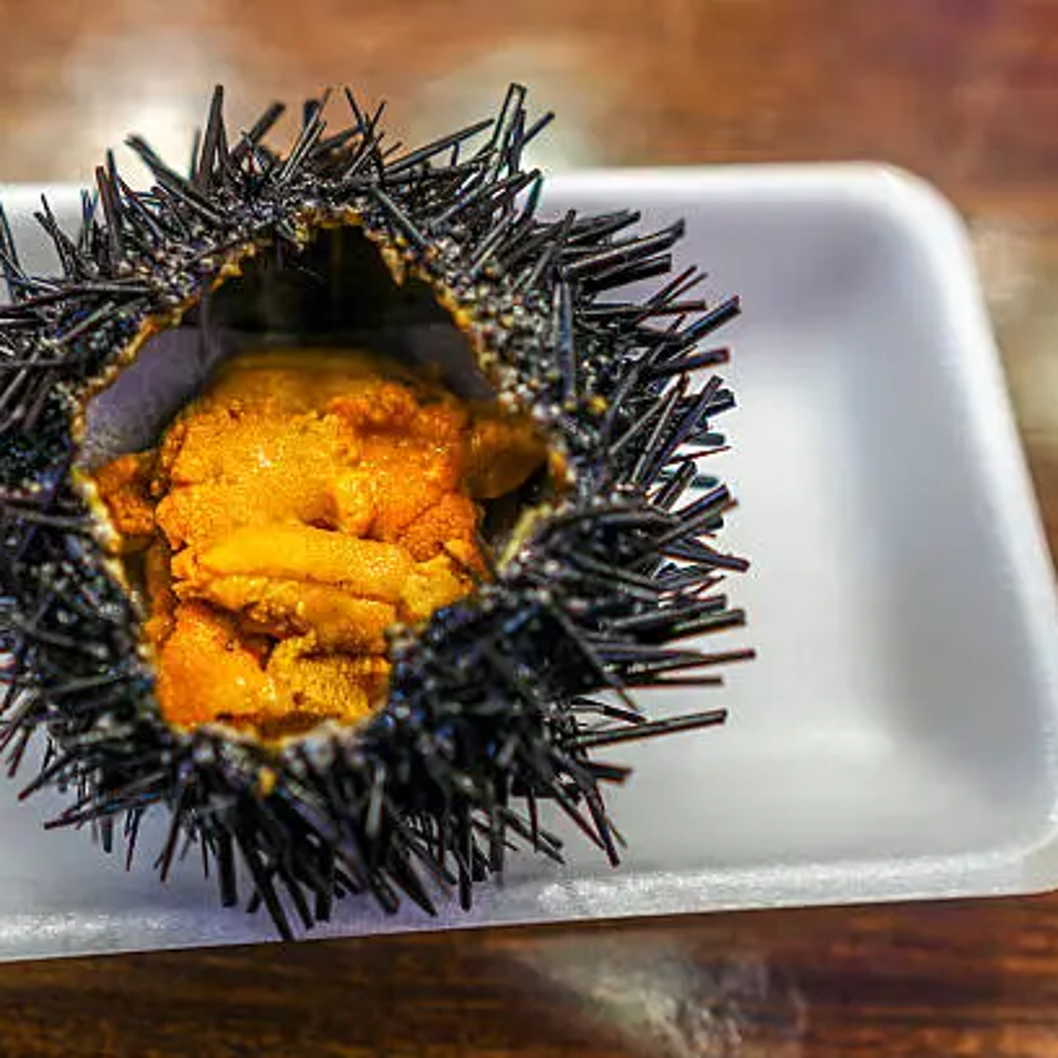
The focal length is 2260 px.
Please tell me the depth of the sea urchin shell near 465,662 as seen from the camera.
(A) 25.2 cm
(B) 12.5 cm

(A)

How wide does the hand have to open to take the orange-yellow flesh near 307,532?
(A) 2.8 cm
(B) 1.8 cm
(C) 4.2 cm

(C)

